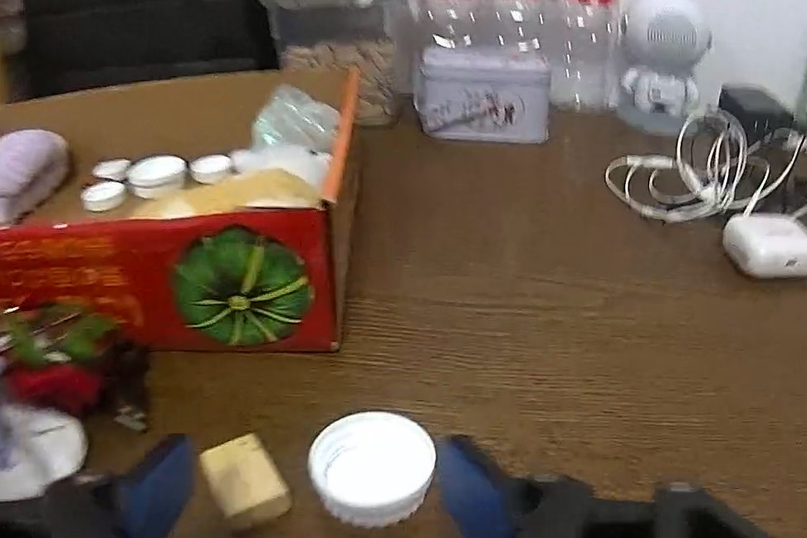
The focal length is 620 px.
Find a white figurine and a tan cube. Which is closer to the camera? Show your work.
White figurine: pixel (662, 52), depth ≈ 44.2 cm
Tan cube: pixel (247, 480), depth ≈ 19.3 cm
Depths: 19.3 < 44.2
Answer: tan cube
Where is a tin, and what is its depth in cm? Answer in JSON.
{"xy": [484, 106], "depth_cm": 44.7}
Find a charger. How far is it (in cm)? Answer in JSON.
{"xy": [770, 243], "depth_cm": 27.3}
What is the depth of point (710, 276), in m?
0.285
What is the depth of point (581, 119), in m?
0.495
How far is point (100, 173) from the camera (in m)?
0.431
